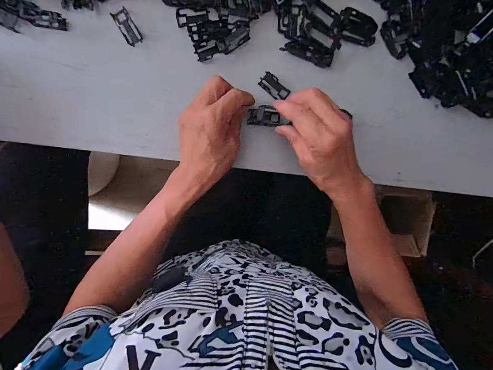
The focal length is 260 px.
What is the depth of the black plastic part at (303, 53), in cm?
32.8
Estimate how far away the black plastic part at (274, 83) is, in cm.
33.0
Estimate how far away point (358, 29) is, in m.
0.33
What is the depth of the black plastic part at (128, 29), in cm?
30.6
